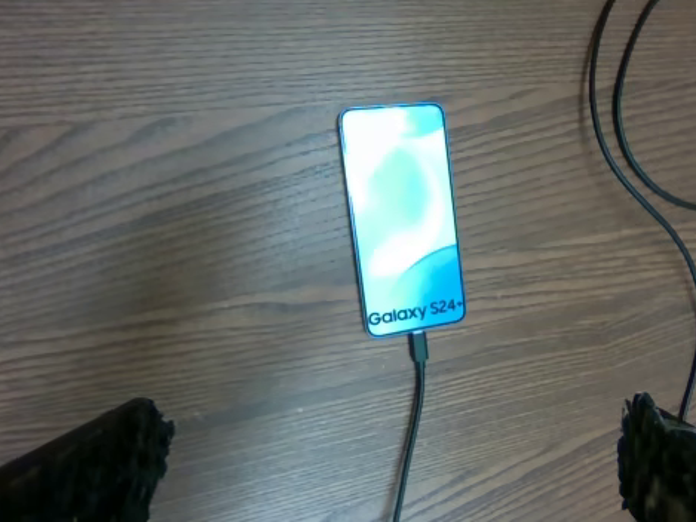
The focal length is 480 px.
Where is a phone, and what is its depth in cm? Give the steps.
Pixel: (395, 152)
Endpoints: (390, 105), (415, 329)
Span in the image = √((415 - 390)² + (329 - 105)²) = 225 px
True span ≈ 15.7 cm
Distance from the camera = focal length · true span / span in the image = 480 · 15.7 / 225 = 33.5 cm
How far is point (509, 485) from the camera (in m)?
0.38
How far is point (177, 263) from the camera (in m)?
0.30
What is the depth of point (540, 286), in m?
0.38
